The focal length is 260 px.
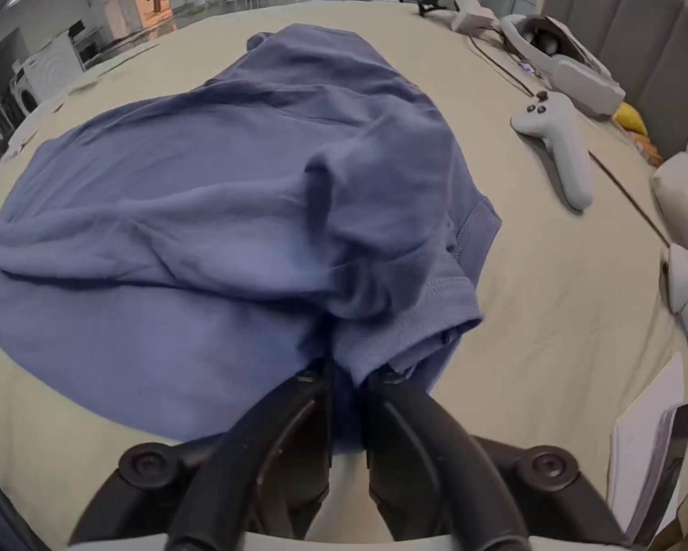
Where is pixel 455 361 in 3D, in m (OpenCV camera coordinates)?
(0.052, 0.042, 0.115)

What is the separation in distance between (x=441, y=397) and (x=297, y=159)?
0.538 ft

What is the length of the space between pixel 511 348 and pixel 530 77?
0.408 m

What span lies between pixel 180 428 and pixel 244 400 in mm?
38

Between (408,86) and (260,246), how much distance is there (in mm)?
189

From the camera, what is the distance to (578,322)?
11.8 centimetres

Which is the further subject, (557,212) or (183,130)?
(183,130)

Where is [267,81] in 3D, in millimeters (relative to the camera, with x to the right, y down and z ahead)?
(-69, -167, 181)

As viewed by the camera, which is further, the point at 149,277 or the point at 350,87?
the point at 350,87

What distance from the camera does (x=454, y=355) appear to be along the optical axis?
116 millimetres

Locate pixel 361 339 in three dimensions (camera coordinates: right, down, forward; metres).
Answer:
(0.006, 0.025, 0.099)

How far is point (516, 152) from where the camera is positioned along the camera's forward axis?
0.573 ft

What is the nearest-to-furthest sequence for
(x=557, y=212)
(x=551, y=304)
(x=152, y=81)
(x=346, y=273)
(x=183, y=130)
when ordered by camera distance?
(x=346, y=273) → (x=551, y=304) → (x=557, y=212) → (x=183, y=130) → (x=152, y=81)

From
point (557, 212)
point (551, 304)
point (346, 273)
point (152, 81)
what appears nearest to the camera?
point (346, 273)

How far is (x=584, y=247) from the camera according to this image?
0.138m

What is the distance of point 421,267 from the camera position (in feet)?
0.280

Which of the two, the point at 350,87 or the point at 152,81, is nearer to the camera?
the point at 350,87

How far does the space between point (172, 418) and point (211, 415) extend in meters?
0.023

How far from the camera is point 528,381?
10.8 centimetres

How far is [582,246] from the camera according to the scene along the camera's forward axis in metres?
0.139

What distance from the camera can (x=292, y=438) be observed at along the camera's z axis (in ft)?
0.214

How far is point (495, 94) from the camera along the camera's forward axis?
0.214 metres

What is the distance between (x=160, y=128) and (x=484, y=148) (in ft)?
0.995
